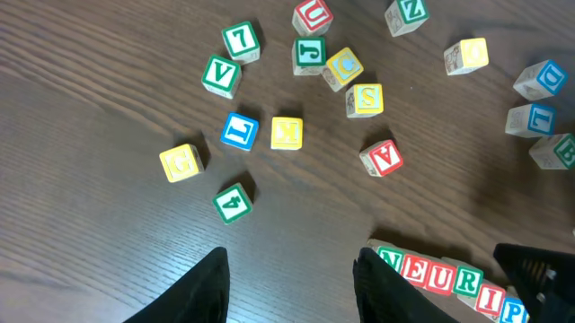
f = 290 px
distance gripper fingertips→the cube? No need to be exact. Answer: 23 centimeters
